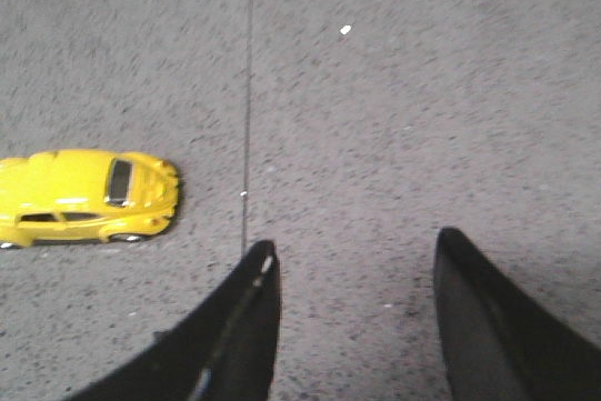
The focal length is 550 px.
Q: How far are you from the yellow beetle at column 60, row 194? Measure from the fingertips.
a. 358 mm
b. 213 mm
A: b
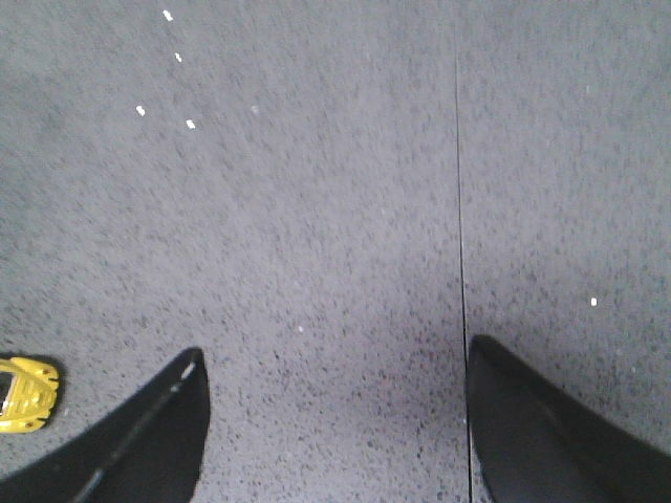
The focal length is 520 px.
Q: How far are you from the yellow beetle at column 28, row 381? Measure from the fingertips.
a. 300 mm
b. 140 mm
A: a
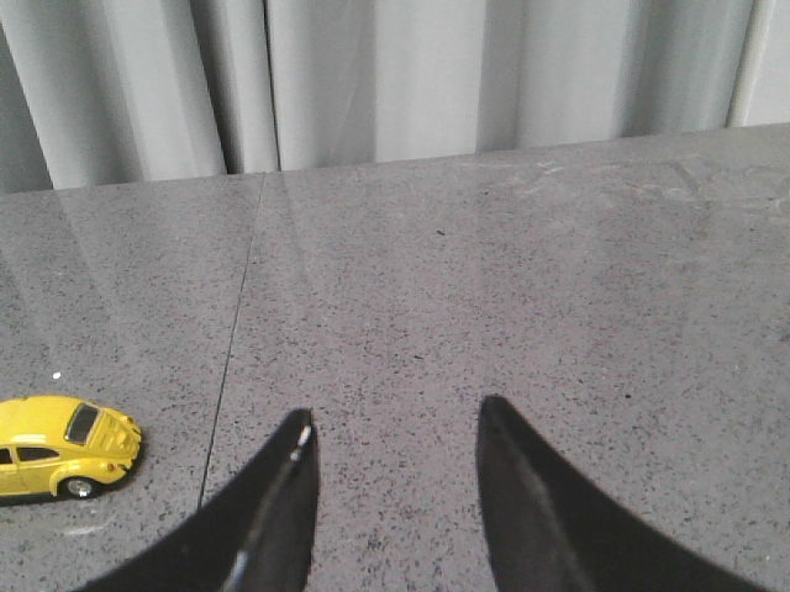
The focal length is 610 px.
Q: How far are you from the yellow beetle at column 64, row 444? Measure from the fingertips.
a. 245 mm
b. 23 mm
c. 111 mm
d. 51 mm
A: a
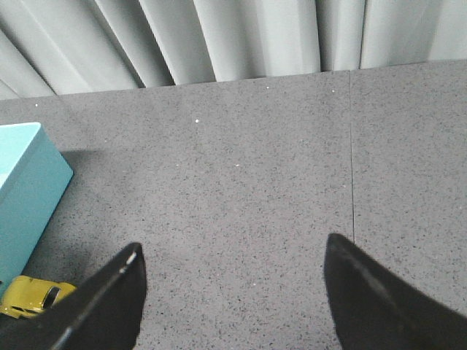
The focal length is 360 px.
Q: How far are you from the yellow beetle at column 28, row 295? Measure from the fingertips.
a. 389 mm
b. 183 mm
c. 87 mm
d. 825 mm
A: a
